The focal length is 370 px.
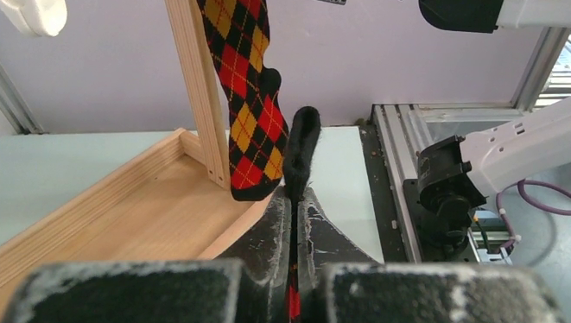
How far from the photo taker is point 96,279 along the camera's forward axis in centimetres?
3.4

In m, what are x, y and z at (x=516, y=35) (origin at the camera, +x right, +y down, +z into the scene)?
(0.418, -0.228, 0.645)

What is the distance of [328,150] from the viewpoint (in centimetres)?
67.3

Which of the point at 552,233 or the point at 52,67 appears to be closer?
the point at 552,233

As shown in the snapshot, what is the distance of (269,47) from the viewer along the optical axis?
677 mm

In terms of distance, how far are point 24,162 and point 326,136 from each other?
1.813 feet

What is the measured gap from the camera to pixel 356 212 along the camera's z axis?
56.9 cm

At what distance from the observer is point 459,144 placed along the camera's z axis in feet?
1.462

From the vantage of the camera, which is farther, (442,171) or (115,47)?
(115,47)

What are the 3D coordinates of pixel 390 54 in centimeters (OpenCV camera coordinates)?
(19.6, -20.0, 68.0)

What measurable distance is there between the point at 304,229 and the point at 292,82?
0.650m

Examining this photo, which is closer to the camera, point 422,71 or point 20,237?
point 20,237

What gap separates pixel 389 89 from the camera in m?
0.730

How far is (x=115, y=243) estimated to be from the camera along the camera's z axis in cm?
54.5

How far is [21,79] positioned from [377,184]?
0.703m

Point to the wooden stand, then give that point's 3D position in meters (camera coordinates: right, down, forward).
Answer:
(191, 54), at (-0.112, -0.127, 0.443)

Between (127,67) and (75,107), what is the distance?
16.0 cm

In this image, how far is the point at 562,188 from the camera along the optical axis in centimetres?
57.8
